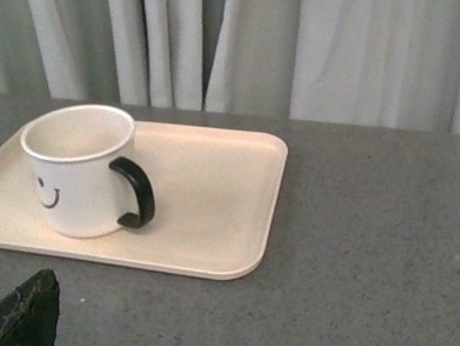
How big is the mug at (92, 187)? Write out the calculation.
Actual size ≈ 12.3 cm
Endpoints: (70, 106), (105, 234)
Size in the image = sqrt((105 - 70)^2 + (234 - 106)^2) = 133 px
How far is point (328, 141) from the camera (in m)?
0.63
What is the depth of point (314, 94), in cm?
64.8
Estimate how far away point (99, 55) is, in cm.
71.7
